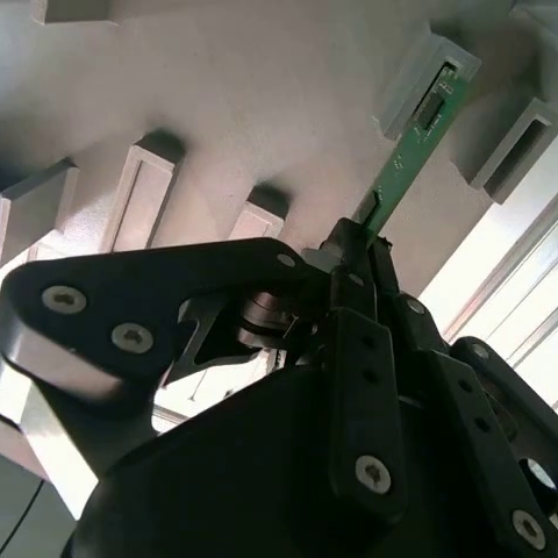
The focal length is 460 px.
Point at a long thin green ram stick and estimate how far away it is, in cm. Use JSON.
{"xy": [435, 115], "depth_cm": 15.2}
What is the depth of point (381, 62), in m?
0.17
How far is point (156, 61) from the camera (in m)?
0.17
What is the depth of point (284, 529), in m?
0.06
